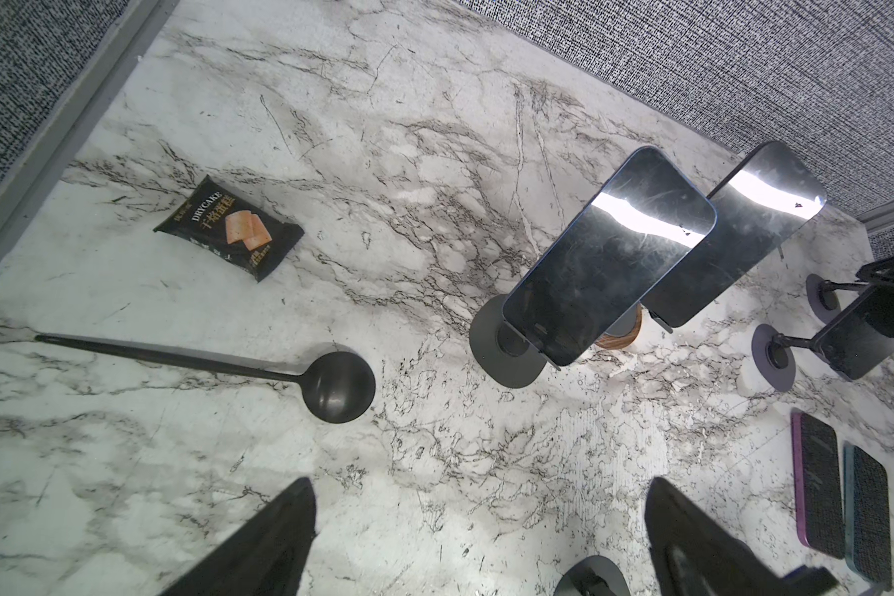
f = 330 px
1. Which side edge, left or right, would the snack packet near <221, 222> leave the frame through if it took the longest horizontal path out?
right
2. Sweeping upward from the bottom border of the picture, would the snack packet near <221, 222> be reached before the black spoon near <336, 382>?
no
